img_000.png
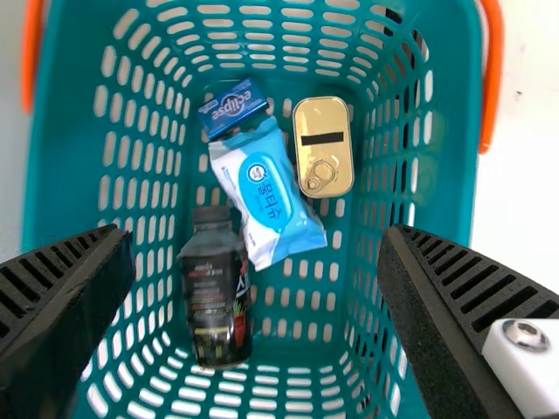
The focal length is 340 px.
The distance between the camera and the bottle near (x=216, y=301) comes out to 33.2 cm.
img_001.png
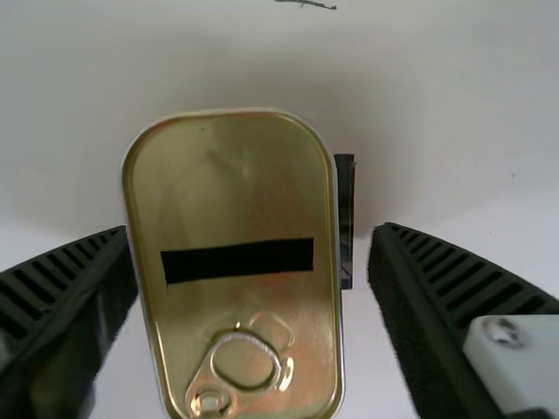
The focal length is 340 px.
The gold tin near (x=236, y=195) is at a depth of 9.3 cm.
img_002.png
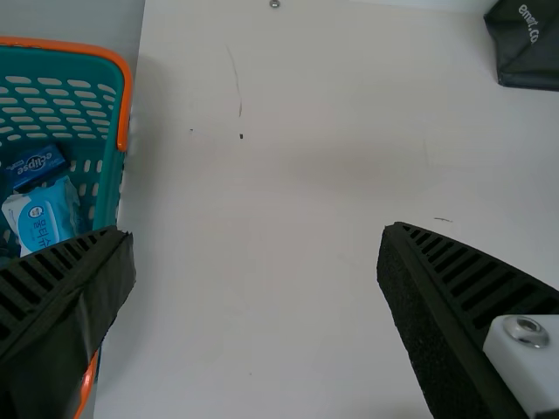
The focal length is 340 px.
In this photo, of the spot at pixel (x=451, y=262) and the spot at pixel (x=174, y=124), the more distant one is the spot at pixel (x=174, y=124).
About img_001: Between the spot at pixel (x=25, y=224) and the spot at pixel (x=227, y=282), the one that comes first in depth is the spot at pixel (x=227, y=282).
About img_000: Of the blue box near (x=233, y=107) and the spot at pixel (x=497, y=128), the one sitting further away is the blue box near (x=233, y=107).
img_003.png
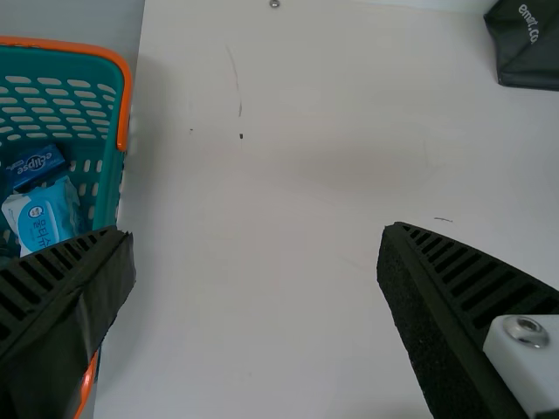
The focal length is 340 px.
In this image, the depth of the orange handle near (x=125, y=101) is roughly 32.9 cm.
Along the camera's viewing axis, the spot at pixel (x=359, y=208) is 39.3 cm out.
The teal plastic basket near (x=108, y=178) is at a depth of 30.7 cm.
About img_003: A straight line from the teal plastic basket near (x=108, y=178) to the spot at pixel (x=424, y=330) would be 30.0 cm long.
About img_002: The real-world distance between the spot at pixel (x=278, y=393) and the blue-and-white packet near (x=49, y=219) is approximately 34.7 cm.
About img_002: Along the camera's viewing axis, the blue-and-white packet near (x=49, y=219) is 42.6 cm out.
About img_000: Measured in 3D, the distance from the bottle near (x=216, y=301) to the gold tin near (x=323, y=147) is 18.6 cm.
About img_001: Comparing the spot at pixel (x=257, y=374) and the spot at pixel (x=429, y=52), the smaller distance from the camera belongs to the spot at pixel (x=257, y=374).
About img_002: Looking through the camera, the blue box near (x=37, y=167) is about 47.9 cm away.
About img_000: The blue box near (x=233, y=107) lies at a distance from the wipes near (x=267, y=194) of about 10.9 cm.
